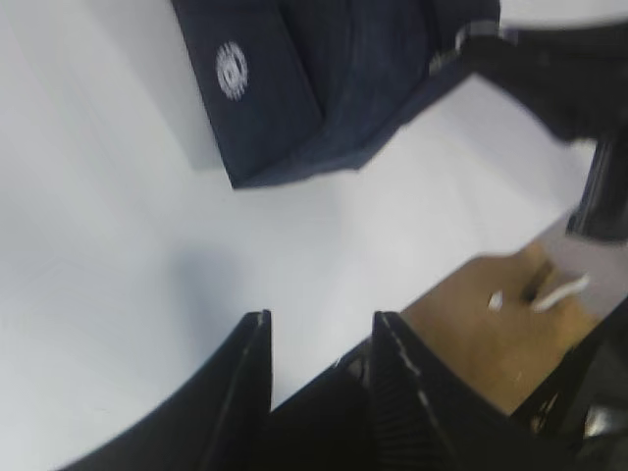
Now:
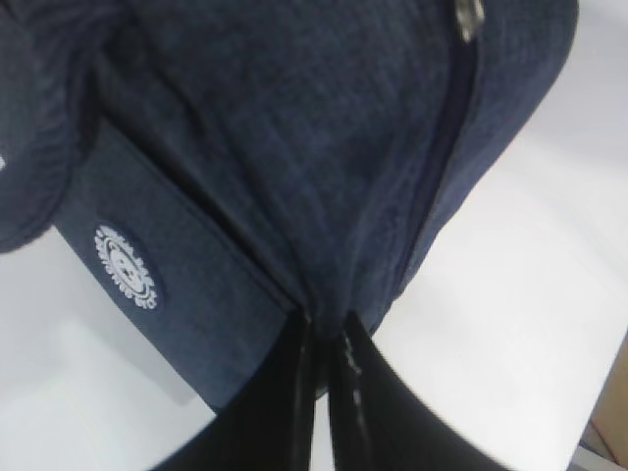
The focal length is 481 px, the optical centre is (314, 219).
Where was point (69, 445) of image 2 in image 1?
[127, 158]
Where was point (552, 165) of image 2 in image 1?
[477, 121]
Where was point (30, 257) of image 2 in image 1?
[132, 31]
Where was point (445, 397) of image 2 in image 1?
[355, 226]
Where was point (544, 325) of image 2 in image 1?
[428, 211]
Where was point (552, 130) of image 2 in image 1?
[488, 99]
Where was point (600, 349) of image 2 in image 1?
[453, 238]
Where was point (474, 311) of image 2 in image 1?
[392, 186]
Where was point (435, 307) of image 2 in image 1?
[370, 174]
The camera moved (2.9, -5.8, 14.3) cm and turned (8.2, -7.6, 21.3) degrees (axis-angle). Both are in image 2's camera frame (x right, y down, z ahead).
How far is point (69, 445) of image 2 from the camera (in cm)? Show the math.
Match in image 1: (127, 158)
Lens distortion: small
Without the rotation = (127, 158) rotated by (-8.2, 7.6, -21.3) degrees = (199, 284)
Shift in y = 284 - 445 = -161 px
Pixels from centre = 284 - 219 = 65 px
Depth = (focal length · move down - pixels from centre · move ahead) / shift = (481 · (-5.8) - 65 · 14.3) / (-161) = (-2789.8 - 929.5) / (-161) = -3719.3 / (-161) = 23.1 cm
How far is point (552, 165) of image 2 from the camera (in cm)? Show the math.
Match in image 1: (477, 121)
Lens distortion: small
Without the rotation = (477, 121) rotated by (-8.2, 7.6, -21.3) degrees = (509, 121)
Shift in y = 121 - 165 = -44 px
Pixels from centre = 121 - 219 = -98 px
Depth = (focal length · move down - pixels from centre · move ahead) / shift = (481 · (-5.8) - (-98) · 14.3) / (-44) = (-2789.8 - (-1401.4)) / (-44) = -1388.4 / (-44) = 31.6 cm
